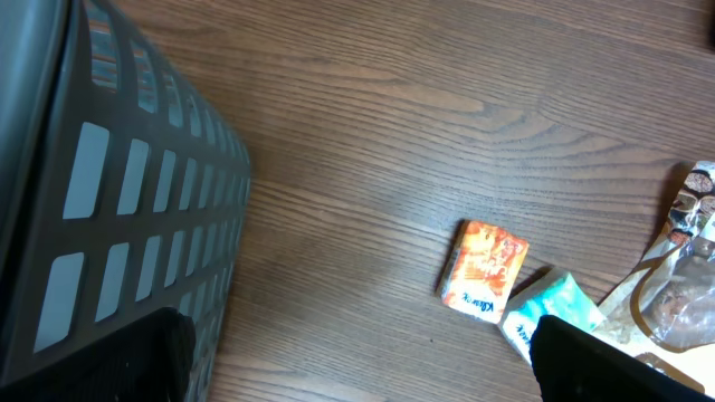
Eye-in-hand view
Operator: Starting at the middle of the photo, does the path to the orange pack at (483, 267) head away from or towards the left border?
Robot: away from
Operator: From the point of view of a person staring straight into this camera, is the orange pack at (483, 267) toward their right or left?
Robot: left
